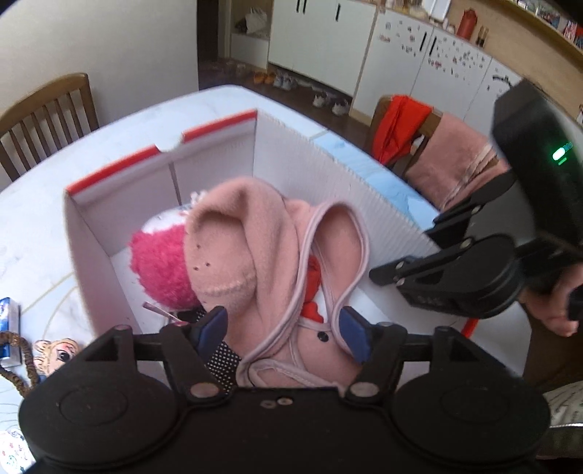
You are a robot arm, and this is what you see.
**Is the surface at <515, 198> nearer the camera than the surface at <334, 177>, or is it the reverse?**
surface at <515, 198>

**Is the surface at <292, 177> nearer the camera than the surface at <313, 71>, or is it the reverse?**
surface at <292, 177>

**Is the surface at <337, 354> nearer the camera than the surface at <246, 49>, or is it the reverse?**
surface at <337, 354>

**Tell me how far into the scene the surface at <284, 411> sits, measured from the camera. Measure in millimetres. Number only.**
54

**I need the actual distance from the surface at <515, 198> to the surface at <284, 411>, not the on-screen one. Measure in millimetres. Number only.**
155

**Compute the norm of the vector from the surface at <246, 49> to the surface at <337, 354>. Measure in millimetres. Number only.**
2872

